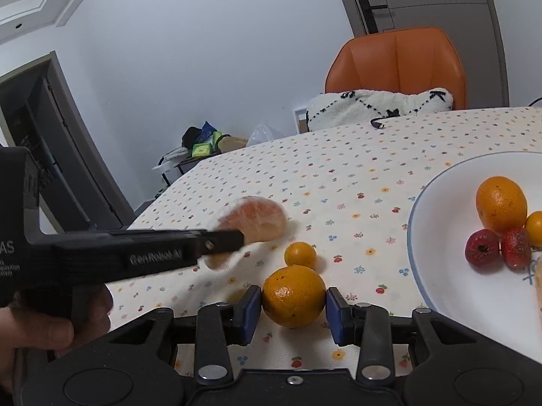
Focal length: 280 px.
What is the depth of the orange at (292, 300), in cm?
14.5
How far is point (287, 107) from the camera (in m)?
1.68
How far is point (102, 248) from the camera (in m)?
0.11
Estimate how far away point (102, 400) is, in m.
0.04
